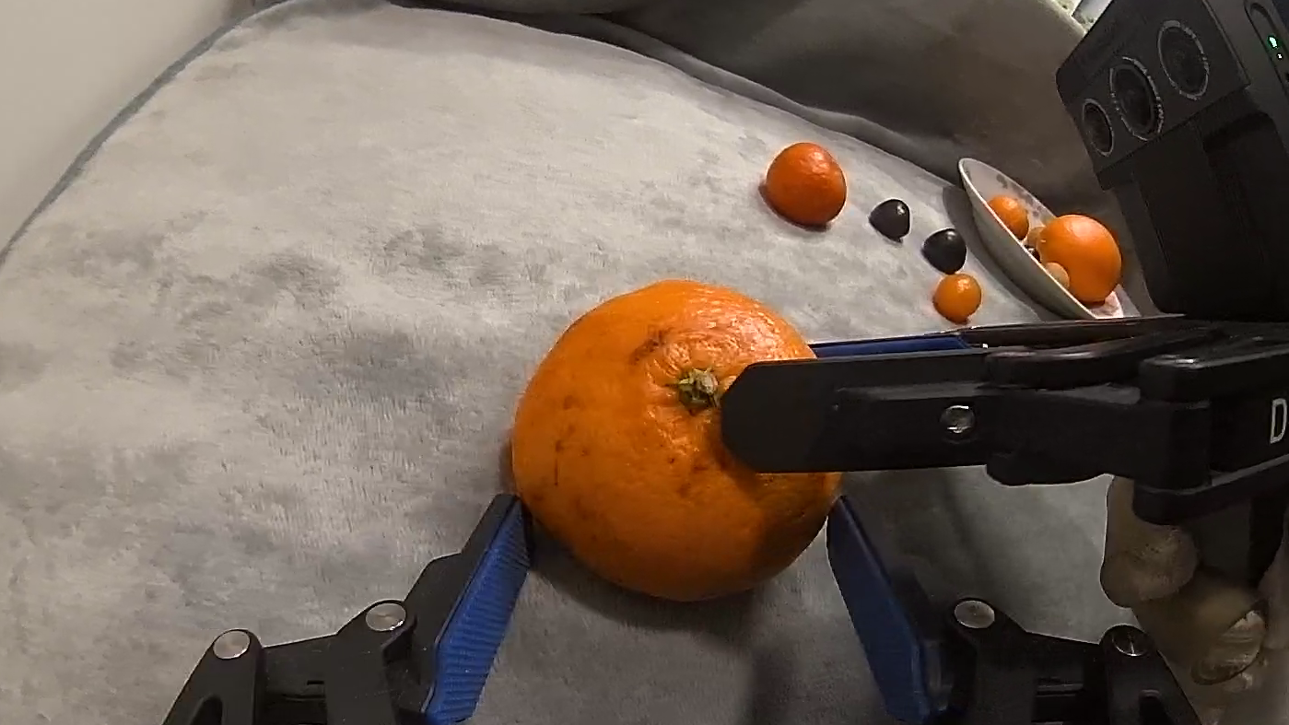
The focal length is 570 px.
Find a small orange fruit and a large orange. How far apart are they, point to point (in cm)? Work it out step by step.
Small orange fruit: at (802, 182), depth ≈ 24.7 cm
Large orange: at (623, 465), depth ≈ 9.7 cm
Gap in the image plane ≈ 11.8 cm
Depth gap = 24.7 − 9.7 = 15.0 cm
Distance = √(gap in the image plane² + depth gap²) = √(11.8² + 15.0²) = 19.1 cm
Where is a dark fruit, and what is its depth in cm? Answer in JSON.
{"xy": [894, 219], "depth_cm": 28.8}
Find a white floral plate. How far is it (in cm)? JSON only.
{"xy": [1022, 270], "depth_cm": 32.3}
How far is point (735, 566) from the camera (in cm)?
10.0
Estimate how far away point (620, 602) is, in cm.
11.5
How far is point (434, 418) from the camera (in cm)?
12.6
